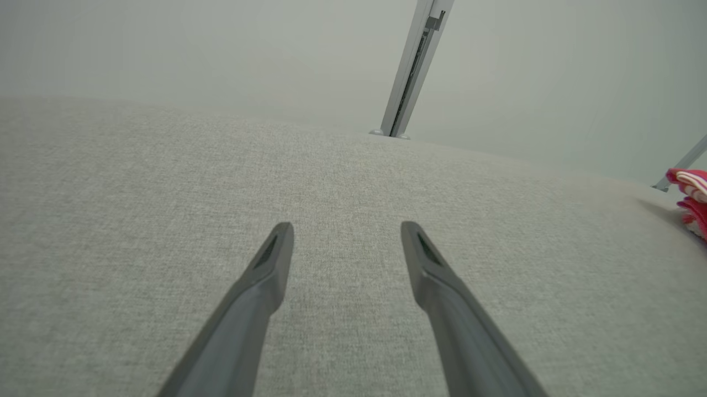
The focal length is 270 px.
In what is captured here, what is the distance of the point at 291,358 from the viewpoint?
0.111 meters

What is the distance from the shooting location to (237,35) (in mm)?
515

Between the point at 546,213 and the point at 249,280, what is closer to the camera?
the point at 249,280

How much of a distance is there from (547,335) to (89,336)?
216 millimetres

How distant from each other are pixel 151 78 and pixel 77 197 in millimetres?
543

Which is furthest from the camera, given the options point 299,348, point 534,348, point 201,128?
point 201,128

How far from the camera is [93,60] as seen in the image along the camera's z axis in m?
0.511

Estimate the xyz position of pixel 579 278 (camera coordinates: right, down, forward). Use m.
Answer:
(0.161, 0.048, 0.187)

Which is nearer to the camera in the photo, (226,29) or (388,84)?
(226,29)

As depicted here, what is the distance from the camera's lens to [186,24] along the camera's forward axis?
0.493 metres

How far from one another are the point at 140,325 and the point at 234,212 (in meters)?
0.077

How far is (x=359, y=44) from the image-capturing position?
1.798ft

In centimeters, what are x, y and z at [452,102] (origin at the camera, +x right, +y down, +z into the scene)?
(23.9, -26.2, 64.7)

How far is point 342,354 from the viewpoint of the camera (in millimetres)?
116

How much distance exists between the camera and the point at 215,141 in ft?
0.763

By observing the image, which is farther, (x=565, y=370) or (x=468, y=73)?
(x=468, y=73)

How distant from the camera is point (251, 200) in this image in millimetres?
179

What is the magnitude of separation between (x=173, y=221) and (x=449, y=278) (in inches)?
5.96

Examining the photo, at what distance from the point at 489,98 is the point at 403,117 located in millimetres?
212

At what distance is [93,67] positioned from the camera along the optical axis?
0.518 metres

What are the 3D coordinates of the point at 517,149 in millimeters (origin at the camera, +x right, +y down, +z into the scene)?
(464, -173, 754)

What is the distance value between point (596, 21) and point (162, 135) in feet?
2.773

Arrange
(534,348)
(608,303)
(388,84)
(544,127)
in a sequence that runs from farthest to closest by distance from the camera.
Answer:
1. (544,127)
2. (388,84)
3. (608,303)
4. (534,348)
